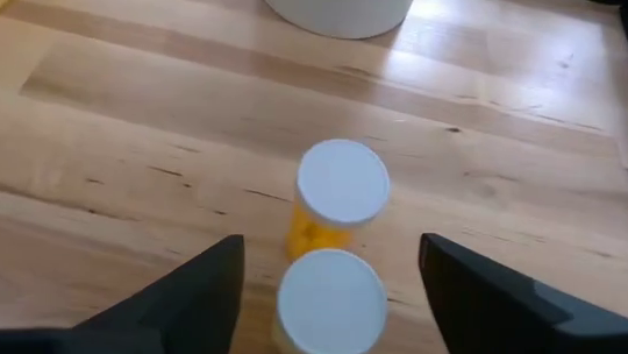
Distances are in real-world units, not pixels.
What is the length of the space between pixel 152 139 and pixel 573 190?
205mm

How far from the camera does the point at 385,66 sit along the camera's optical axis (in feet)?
0.700

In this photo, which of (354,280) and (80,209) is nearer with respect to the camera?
(354,280)

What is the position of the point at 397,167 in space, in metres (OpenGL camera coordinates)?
(0.040, 0.005, -0.182)

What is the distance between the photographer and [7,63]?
183 millimetres

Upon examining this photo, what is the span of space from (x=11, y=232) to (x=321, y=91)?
15.1cm

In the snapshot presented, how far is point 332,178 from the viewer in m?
0.105

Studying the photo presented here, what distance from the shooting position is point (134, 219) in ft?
0.506

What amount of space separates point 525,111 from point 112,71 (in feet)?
0.719

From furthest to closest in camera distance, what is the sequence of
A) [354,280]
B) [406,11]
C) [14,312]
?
[406,11]
[14,312]
[354,280]

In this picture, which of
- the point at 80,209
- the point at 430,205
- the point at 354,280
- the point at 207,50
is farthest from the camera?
the point at 207,50

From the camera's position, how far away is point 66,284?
139mm

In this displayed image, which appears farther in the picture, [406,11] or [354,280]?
[406,11]

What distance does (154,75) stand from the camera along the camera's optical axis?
0.190 metres

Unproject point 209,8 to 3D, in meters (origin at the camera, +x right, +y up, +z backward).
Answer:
(-0.060, 0.097, -0.218)

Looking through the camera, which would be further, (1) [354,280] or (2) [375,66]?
(2) [375,66]

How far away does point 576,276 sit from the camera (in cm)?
16.7

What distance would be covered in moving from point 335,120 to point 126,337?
15.6cm

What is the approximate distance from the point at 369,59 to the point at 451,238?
108 millimetres

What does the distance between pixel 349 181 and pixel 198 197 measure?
0.083 meters

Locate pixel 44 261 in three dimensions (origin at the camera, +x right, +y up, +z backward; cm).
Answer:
(-10.4, -3.3, -14.2)

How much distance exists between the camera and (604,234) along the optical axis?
0.179 metres

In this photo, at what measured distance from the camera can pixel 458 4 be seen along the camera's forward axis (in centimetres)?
24.7
